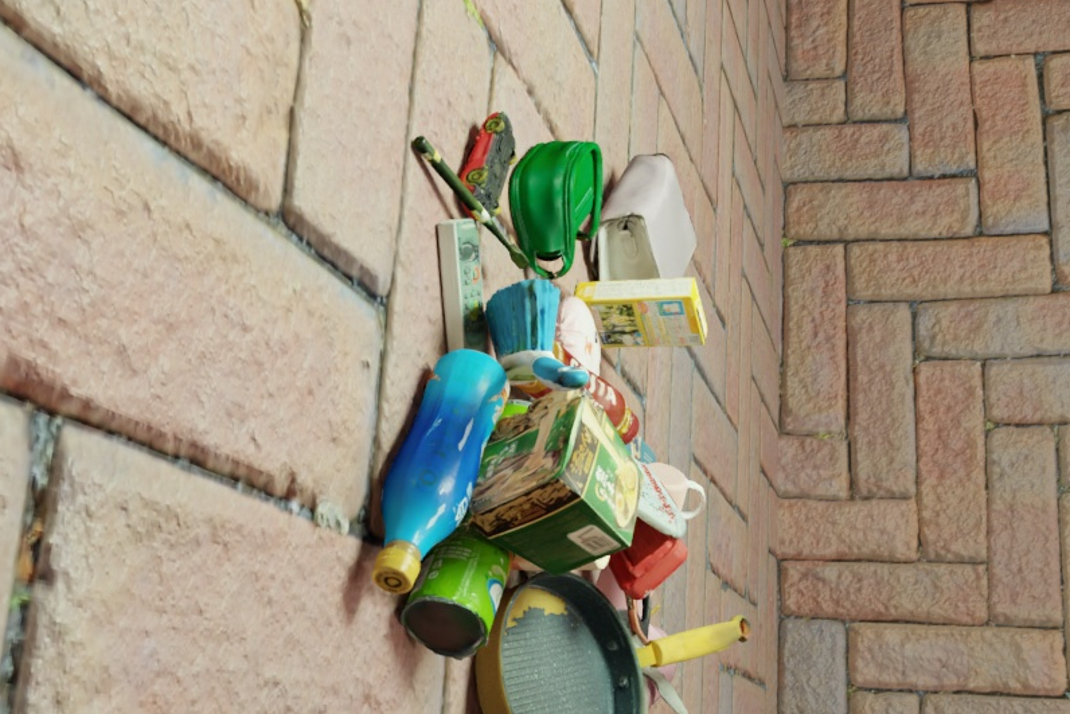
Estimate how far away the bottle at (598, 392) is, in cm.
122.1
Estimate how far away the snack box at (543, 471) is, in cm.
96.1
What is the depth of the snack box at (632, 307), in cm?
141.8
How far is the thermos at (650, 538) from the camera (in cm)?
139.5
